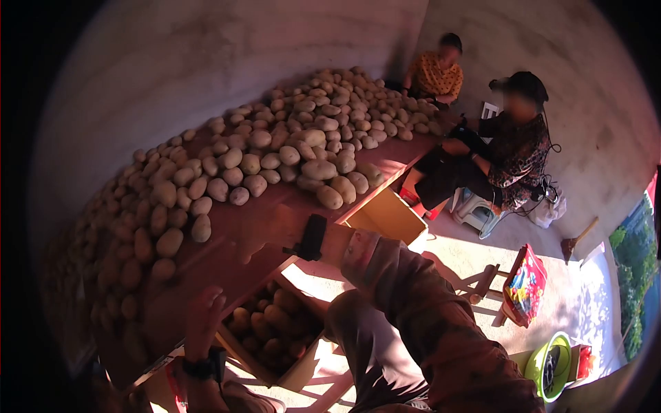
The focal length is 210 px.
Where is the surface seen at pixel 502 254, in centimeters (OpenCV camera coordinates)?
(101.4, 27.2, 111.3)

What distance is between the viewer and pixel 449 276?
970mm

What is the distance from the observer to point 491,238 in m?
1.18

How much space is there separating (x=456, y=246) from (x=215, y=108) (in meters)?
1.40

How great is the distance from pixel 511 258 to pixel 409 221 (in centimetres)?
92.9

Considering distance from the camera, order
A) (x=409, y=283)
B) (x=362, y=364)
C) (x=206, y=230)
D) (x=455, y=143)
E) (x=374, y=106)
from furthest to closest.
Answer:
(x=374, y=106) > (x=455, y=143) > (x=206, y=230) > (x=362, y=364) > (x=409, y=283)

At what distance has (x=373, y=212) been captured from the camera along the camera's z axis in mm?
970

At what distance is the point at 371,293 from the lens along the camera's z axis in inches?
10.46

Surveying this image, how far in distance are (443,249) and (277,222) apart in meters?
1.03

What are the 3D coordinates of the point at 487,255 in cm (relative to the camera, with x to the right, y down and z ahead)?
(84.7, 26.1, 108.3)

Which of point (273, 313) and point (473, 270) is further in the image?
point (473, 270)

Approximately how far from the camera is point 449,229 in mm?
1143

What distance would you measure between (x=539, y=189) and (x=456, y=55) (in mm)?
1126

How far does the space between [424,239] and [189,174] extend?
84.5 cm

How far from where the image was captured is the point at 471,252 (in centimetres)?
108.3

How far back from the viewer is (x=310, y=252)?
25.3cm

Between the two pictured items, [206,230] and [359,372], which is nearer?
[359,372]

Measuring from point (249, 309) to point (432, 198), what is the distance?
885 mm

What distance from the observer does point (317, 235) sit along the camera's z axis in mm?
250

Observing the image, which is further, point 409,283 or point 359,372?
point 359,372

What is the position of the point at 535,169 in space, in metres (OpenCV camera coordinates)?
(0.848, -0.198, 0.667)

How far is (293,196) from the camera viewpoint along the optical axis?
556mm

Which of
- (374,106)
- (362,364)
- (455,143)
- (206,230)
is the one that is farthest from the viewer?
(374,106)
